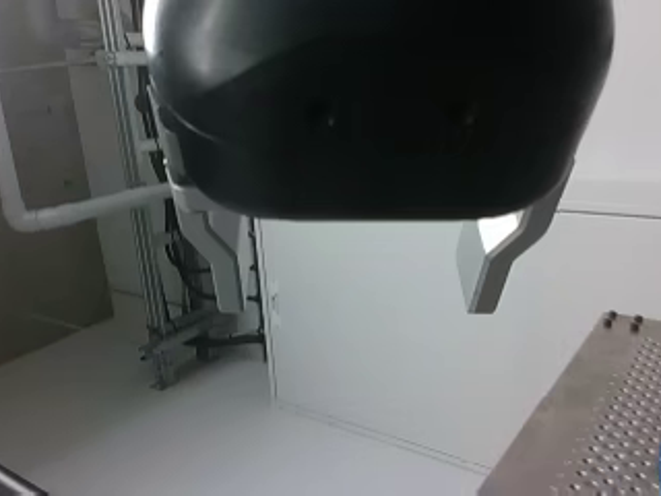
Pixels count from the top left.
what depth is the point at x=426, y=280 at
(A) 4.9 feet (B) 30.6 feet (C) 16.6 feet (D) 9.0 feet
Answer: A
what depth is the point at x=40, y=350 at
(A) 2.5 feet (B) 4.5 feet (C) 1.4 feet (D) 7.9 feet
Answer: D
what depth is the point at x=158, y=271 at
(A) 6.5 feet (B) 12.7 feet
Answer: A
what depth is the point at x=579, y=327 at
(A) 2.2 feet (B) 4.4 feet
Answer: B
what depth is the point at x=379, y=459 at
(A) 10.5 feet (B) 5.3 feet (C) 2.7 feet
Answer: B
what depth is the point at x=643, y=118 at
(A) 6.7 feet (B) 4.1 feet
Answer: B
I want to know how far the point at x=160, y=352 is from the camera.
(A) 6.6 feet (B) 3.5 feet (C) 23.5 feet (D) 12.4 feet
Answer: A
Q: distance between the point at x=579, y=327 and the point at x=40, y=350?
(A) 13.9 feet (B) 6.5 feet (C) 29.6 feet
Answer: B
